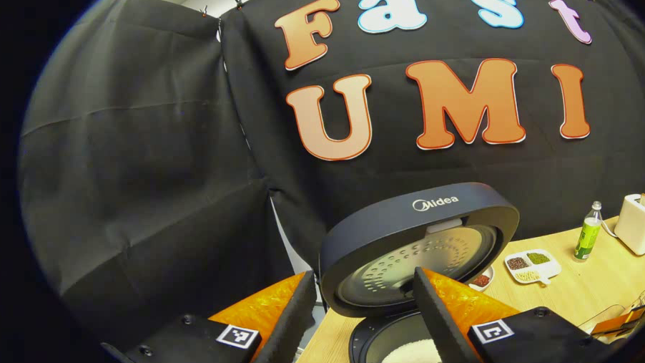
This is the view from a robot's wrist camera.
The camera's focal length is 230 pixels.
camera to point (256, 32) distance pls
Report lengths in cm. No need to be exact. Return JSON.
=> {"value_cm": 82}
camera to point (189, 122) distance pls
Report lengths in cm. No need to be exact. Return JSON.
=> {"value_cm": 68}
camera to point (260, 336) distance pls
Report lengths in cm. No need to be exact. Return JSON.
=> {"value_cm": 8}
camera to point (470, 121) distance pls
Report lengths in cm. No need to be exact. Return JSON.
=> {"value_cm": 58}
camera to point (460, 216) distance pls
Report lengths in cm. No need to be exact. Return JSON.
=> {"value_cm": 15}
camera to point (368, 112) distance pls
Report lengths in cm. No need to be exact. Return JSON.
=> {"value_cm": 73}
